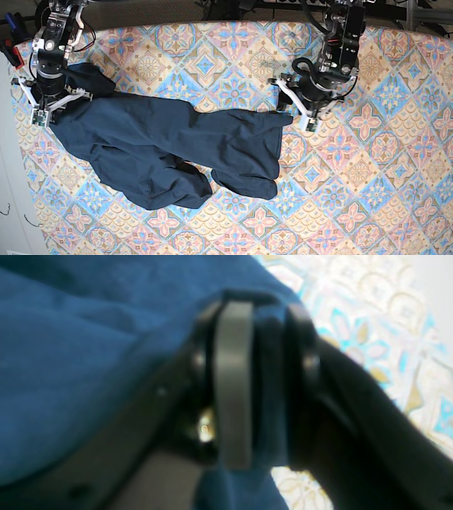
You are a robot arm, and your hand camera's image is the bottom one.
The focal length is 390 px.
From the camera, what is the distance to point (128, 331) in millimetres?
191

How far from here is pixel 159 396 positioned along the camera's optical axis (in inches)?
3.27

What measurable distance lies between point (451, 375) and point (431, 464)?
0.271 meters

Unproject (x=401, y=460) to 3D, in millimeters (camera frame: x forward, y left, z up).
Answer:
(61, -29, -13)

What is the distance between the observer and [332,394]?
8.0 centimetres

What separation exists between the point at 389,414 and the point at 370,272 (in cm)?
25.3

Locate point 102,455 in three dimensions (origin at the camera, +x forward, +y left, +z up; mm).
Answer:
(69, 21, -12)

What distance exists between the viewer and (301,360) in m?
0.088

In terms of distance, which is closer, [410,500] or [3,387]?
[410,500]

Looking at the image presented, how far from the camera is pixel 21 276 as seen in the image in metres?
0.188

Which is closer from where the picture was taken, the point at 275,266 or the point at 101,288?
the point at 101,288

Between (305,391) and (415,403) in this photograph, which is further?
(415,403)

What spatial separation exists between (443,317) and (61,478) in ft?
1.048

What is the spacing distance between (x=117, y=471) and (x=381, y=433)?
0.045 meters

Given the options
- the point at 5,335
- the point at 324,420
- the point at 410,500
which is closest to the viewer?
the point at 410,500

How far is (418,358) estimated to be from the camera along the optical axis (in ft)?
0.934

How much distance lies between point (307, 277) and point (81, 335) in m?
0.167

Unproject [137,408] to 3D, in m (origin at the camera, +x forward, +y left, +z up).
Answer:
(0.080, 0.018, -0.005)

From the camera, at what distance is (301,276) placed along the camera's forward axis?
0.276 meters

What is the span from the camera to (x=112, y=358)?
18.7 centimetres

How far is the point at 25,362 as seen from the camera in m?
0.180

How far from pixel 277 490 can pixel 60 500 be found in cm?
18.2

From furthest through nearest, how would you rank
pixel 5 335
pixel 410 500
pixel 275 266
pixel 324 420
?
pixel 275 266 → pixel 5 335 → pixel 324 420 → pixel 410 500
